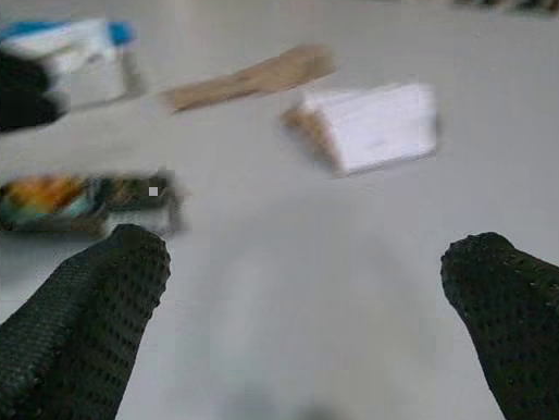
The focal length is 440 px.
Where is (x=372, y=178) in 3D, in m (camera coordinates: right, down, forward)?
(0.057, -0.019, 0.268)

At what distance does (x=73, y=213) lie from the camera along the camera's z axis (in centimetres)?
23.2

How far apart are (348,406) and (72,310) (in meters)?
0.12

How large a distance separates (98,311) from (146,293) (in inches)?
0.84

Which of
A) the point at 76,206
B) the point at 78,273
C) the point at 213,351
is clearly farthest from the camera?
the point at 76,206

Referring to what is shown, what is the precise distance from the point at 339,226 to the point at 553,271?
16.0cm

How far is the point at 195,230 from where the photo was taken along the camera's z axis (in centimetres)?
23.8

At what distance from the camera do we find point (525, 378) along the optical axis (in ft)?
0.24

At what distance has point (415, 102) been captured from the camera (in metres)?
0.31

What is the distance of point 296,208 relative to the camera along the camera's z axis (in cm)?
24.9

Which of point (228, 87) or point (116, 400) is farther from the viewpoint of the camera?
point (228, 87)

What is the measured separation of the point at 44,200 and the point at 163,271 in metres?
0.16

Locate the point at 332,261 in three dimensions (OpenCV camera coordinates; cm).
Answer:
(2.6, 2.5, 21.4)

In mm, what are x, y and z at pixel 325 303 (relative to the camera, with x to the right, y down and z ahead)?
(20, 41, 195)

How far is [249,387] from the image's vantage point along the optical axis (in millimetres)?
166

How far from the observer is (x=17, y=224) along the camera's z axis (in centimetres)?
22.9

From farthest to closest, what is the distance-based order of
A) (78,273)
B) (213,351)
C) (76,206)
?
(76,206) → (213,351) → (78,273)

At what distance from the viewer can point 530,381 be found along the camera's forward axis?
74mm

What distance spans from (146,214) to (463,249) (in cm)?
18.0

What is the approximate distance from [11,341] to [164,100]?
0.34 m

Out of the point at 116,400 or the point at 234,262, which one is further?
the point at 234,262

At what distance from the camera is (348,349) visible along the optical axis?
17.5cm

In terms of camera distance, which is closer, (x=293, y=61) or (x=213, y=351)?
(x=213, y=351)
